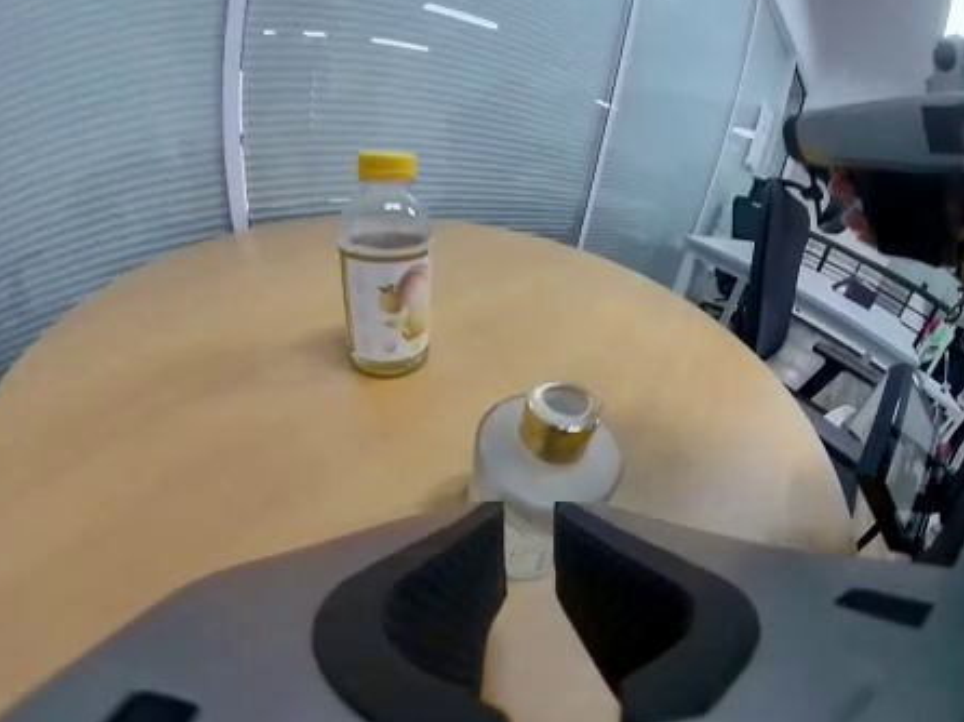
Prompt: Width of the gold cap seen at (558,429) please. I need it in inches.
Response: 1.0

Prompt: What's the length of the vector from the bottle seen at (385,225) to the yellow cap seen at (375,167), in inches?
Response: 1.6

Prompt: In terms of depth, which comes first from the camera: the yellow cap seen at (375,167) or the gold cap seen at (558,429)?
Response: gold cap

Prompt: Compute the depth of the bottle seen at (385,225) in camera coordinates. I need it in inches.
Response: 8.1

